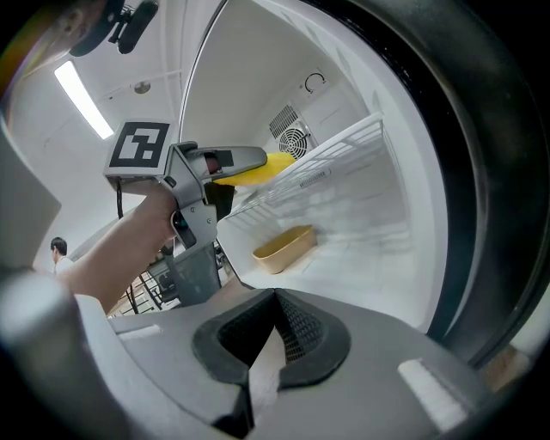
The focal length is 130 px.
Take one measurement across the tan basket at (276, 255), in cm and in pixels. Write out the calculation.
True size: about 14.9 cm
Edges: (261, 265), (313, 232)
Apparent size = sqrt((313 - 261)^2 + (265 - 232)^2) = 62 px
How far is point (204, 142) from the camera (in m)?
0.318
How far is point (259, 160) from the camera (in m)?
0.169
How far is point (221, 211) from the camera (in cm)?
20.2
